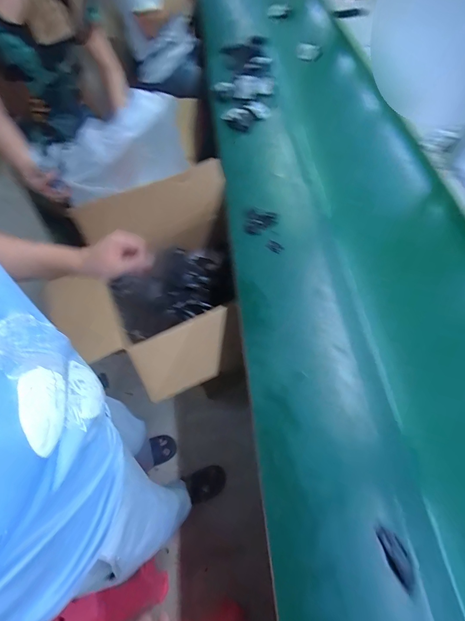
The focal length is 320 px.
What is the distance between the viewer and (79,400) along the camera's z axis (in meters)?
0.373

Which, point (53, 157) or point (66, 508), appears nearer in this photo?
point (66, 508)

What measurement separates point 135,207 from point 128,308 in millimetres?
347

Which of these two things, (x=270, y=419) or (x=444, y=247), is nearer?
(x=270, y=419)

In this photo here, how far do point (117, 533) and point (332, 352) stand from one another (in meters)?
0.541

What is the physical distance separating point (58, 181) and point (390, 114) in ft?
4.068

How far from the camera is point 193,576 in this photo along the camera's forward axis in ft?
3.429

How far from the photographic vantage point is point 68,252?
542 millimetres

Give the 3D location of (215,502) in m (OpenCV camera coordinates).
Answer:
(-0.063, 0.704, 1.161)

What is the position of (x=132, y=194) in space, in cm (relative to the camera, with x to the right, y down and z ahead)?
(-33.7, -39.3, 106.6)

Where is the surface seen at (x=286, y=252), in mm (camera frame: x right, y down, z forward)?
(153, -165, 895)

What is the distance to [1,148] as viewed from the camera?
2.984ft

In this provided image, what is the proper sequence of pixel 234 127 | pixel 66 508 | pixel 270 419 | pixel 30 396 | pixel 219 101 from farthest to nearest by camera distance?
pixel 219 101 → pixel 234 127 → pixel 270 419 → pixel 66 508 → pixel 30 396

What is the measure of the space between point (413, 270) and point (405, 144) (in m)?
0.500

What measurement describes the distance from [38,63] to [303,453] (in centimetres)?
123.3

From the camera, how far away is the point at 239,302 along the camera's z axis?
2.764 ft

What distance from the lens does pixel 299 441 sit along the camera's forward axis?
653mm

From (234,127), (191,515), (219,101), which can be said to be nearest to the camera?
(191,515)

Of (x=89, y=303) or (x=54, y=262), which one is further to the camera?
(x=89, y=303)

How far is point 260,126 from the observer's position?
4.216ft

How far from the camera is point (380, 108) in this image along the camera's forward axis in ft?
4.195

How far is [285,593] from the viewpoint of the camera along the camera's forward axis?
1.808ft

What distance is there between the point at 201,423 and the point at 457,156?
4.331 feet
